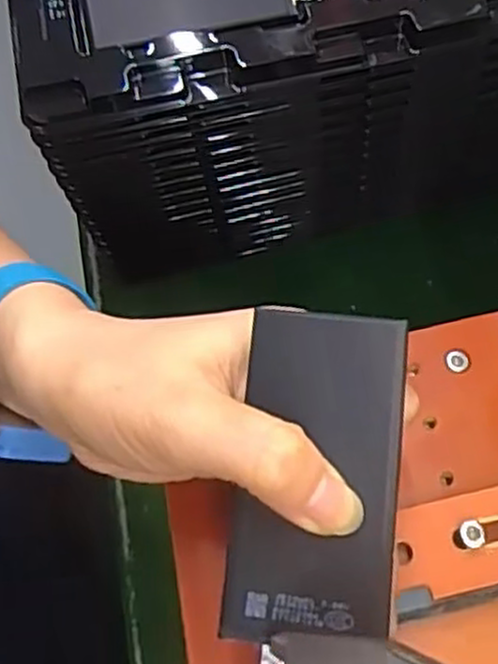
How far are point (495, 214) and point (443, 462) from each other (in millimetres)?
193

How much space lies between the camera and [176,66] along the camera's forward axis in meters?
0.292

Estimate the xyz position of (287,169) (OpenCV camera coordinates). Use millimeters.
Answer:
(18, -78, 352)

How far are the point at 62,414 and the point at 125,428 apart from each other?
0.095 ft

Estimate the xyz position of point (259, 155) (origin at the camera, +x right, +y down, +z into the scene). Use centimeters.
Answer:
(0.5, -8.1, 33.6)

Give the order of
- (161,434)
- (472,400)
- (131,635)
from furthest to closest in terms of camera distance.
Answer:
(131,635)
(472,400)
(161,434)

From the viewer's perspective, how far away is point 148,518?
387 mm

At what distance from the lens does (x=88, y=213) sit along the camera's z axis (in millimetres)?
360

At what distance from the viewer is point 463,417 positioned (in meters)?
0.276

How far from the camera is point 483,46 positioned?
294 mm

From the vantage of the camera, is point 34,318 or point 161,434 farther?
point 34,318

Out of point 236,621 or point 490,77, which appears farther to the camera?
point 490,77

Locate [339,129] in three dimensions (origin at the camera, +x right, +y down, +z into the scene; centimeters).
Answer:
(4.1, -9.2, 33.0)

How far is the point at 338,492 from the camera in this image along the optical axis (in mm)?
203

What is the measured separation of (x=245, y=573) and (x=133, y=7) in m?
0.248

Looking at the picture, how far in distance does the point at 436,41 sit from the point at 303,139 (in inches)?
2.94

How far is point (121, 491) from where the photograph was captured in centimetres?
39.1

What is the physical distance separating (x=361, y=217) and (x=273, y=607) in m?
0.239

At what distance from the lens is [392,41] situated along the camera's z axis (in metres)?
0.296

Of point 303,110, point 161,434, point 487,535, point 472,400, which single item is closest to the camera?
point 161,434

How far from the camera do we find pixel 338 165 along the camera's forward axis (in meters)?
0.358

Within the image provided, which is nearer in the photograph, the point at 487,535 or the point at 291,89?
the point at 487,535

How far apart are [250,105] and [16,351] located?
133 millimetres
